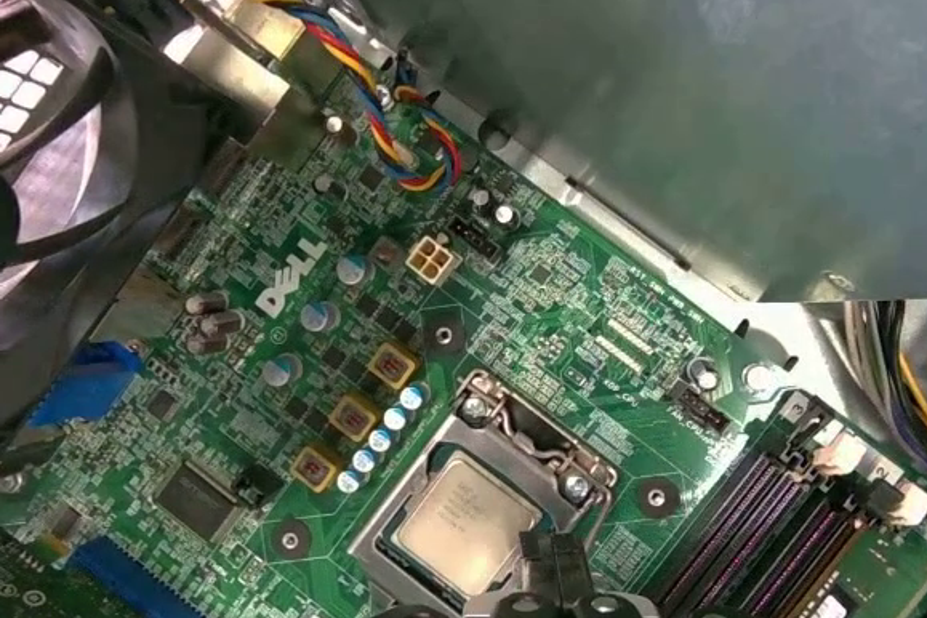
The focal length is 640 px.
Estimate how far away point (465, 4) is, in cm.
11.3
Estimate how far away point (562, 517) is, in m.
0.17
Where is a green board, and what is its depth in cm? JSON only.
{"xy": [529, 293], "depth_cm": 18.1}
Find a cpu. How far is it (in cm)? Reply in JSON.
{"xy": [466, 514], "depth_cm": 17.6}
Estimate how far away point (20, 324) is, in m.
0.13
